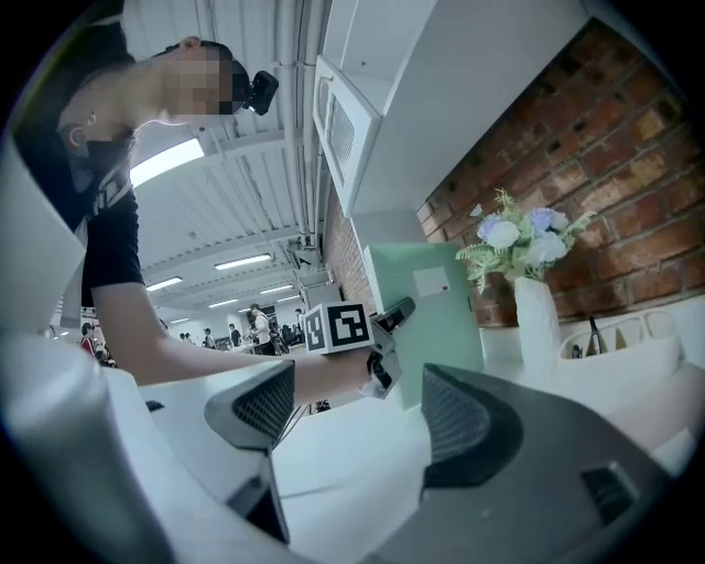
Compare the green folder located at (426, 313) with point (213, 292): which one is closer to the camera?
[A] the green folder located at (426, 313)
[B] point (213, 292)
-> A
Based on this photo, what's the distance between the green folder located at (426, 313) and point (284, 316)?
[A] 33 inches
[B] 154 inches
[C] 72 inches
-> B
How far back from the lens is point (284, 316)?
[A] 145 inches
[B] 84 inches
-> A
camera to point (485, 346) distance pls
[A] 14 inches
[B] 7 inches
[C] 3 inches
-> A
